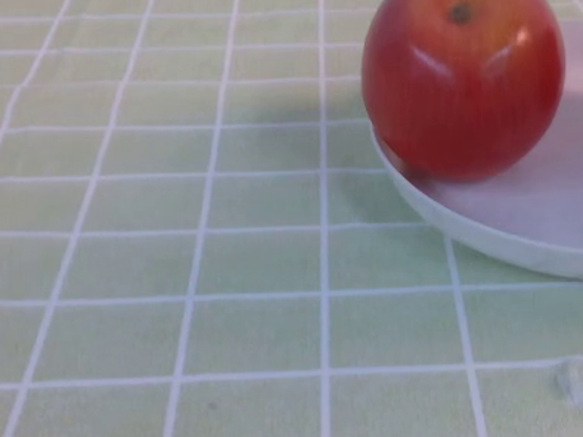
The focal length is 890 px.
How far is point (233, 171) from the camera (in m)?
0.382
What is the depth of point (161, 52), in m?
0.464
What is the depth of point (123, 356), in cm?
30.0
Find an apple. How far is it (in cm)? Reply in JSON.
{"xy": [465, 50], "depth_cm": 31.6}
